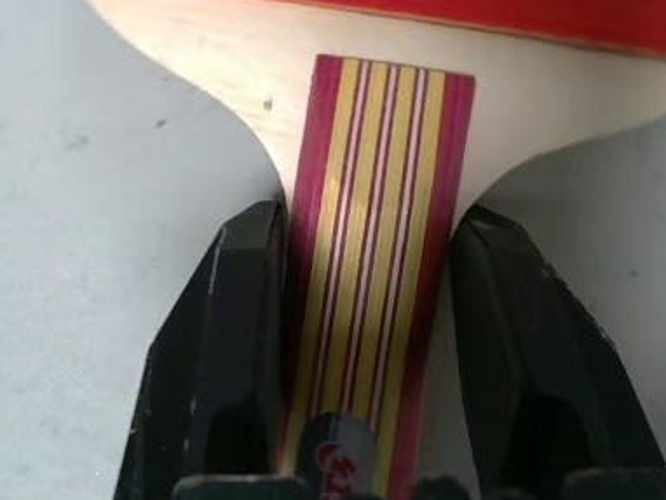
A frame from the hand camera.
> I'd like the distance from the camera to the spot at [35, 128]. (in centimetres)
12.3cm
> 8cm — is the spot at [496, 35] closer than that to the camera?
nope
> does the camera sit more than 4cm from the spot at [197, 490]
yep
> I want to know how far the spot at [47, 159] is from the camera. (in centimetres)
12.4cm
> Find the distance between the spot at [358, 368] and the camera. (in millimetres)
115mm
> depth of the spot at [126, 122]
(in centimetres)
12.3cm
